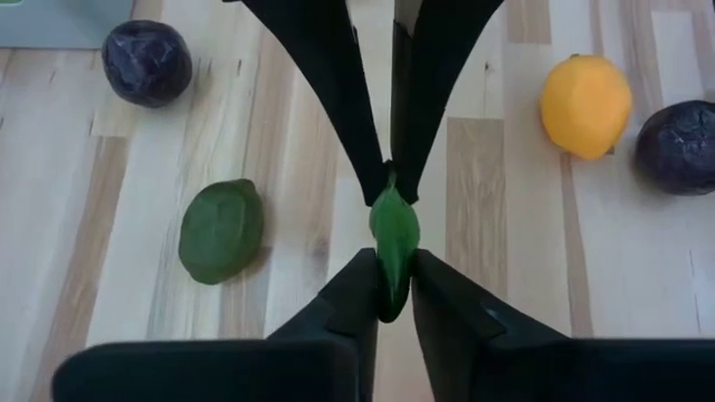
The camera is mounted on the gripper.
In the real scene, the green lime seen at (219, 228) and the small green pod seen at (393, 227) are separated by 0.176 m, point to point.
The real-world distance between point (508, 324) and point (285, 195) is approximately 0.242 m.
Looking at the green lime seen at (219, 228) and point (412, 229), the one further back is the green lime seen at (219, 228).
The real-world distance between point (330, 199) and point (583, 64) is approximately 0.208 m.
The estimated depth of the small green pod seen at (393, 227) from the camera is 0.100 m.
The range from the camera to point (583, 64) is 0.254 m.
The depth of point (674, 82) is 0.298 m.
